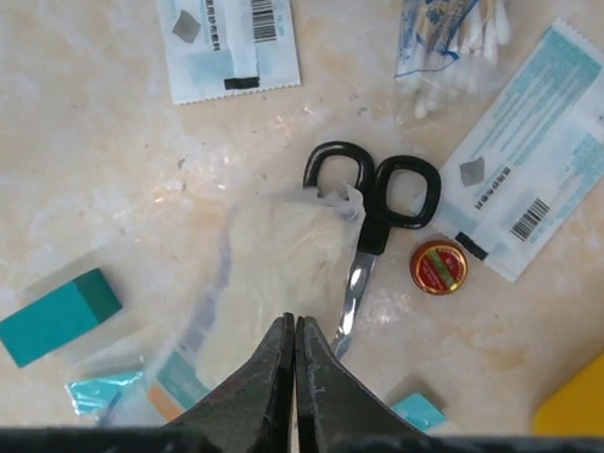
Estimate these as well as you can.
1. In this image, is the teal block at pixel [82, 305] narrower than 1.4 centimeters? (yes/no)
No.
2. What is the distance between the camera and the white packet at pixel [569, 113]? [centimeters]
23.1
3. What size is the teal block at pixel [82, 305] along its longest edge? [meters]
0.056
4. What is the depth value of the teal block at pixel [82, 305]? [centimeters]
24.4
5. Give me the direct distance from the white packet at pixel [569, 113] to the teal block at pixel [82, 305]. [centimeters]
23.7
